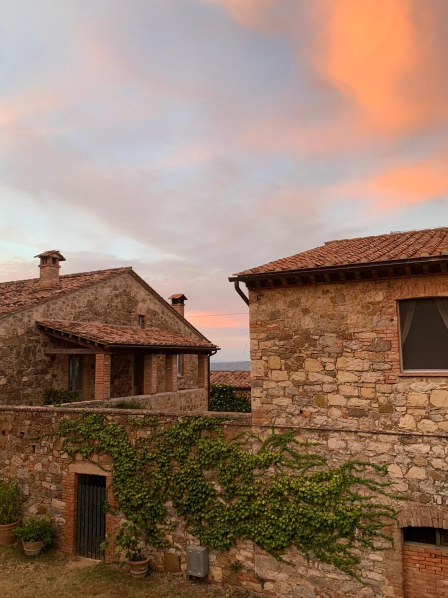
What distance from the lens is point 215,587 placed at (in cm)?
845

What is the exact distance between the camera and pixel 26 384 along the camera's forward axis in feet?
46.4

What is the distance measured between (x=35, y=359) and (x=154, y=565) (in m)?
8.19

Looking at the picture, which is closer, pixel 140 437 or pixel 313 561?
pixel 313 561

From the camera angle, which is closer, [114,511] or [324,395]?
[324,395]

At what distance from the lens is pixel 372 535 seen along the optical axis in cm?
745

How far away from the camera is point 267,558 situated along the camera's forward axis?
815cm

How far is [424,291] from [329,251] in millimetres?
2850

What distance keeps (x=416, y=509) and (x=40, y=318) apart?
12.7 m

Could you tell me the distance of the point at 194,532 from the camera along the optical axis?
28.7 ft

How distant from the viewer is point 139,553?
9.06m

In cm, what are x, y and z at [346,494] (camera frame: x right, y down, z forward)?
(219, 350, 766)

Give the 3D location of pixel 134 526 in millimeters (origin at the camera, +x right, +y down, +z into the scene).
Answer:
(-1953, 4962, 9297)

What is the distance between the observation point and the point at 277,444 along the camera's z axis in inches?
325

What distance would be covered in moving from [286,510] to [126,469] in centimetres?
361

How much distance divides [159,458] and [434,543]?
5334 millimetres

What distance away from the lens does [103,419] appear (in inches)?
389

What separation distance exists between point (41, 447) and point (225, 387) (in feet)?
41.9

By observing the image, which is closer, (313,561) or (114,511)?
(313,561)

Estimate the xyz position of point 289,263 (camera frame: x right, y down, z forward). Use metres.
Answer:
(1.35, -0.74, 9.00)

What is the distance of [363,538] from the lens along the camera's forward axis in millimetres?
7488
